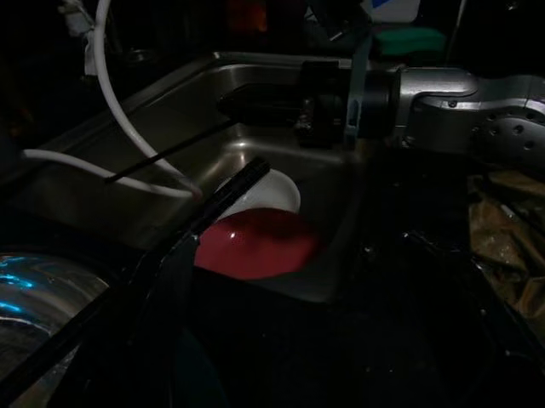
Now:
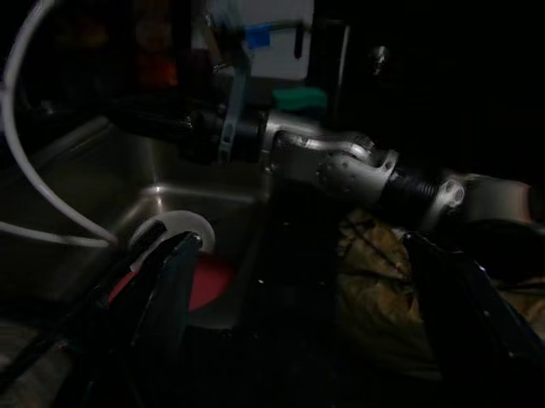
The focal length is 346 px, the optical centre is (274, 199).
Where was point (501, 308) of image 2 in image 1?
on the gripper
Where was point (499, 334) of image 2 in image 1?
on the gripper
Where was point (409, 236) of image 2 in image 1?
on the gripper
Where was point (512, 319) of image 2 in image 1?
on the gripper
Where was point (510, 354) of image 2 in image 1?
on the gripper
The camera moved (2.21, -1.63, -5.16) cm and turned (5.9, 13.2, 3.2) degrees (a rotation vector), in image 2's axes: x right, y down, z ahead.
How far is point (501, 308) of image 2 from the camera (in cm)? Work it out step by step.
Same point in image 1: it moves with the camera, so can't triangulate
Depth ≈ 7.1 cm
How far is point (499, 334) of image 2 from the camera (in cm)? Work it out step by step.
Same point in image 1: it moves with the camera, so can't triangulate
Depth ≈ 6.5 cm
